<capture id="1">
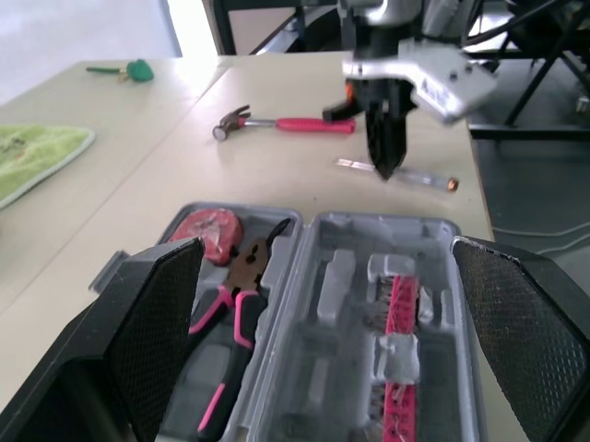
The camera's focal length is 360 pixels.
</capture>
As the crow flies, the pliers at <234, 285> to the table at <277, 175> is 16.0 cm.
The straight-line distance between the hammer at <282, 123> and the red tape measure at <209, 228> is 20.7 cm.
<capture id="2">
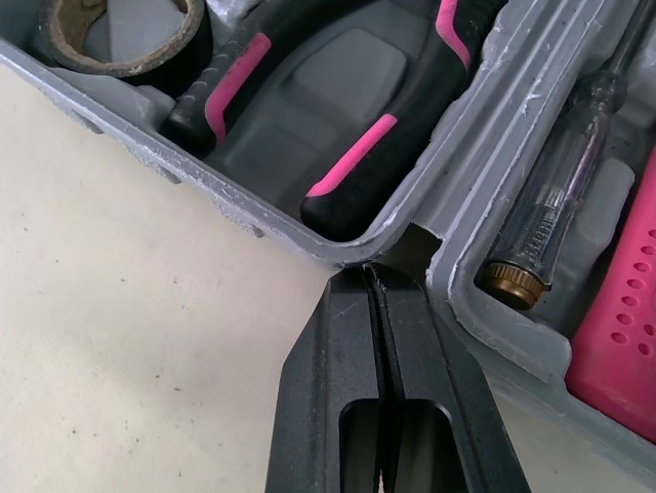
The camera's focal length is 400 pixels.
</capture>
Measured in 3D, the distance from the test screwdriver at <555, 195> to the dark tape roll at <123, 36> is 11.5 cm.
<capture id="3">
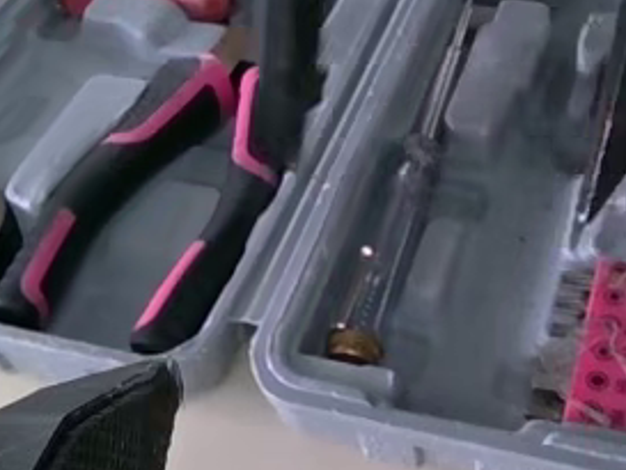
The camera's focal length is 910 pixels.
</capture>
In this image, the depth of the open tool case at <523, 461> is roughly 17.7 cm.
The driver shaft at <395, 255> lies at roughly 22.8 cm from the camera.
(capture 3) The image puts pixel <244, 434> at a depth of 20.6 cm.
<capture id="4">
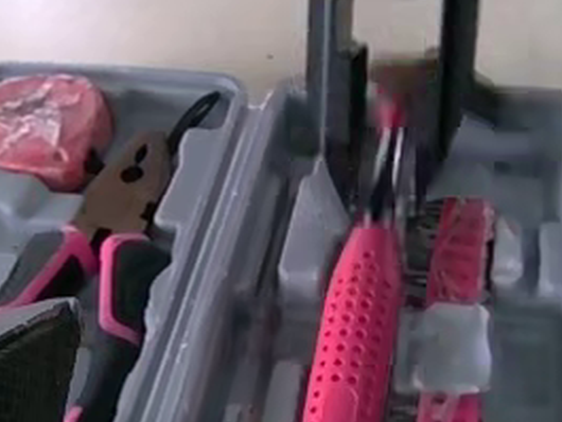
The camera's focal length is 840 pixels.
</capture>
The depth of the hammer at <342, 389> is 23.0 cm.
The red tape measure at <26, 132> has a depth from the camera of 32.2 cm.
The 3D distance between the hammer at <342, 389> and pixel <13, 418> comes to 15.9 cm.
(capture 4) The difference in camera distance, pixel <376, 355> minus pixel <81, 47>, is -15.9 cm.
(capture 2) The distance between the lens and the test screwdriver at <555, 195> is 10.0 cm.
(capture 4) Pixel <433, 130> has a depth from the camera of 27.5 cm.
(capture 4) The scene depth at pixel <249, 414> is 23.7 cm.
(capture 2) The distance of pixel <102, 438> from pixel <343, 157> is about 8.2 cm.
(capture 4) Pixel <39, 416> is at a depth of 8.6 cm.
